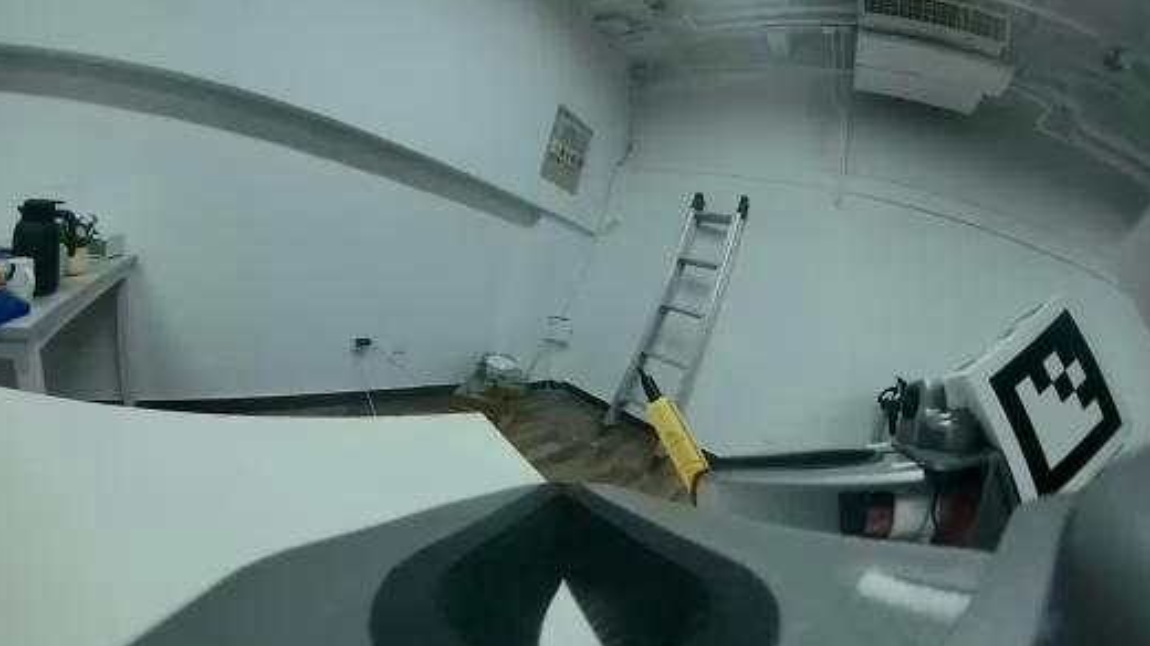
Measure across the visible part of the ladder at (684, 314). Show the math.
Actual span ~ 40.3 cm
Edges: (657, 303), (710, 325)
Span in the image = sqrt((710 - 657)**2 + (325 - 303)**2) = 57 px
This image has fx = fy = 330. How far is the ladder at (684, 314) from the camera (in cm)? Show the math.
Distance = focal length * actual span / span in the image = 330 * 40.3 / 57 = 233.3 cm
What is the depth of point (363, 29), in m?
1.113
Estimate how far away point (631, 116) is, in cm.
270.3
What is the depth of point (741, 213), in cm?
206.1
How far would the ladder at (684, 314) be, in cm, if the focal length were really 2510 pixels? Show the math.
Distance = focal length * actual span / span in the image = 2510 * 40.3 / 57 = 1774.6 cm
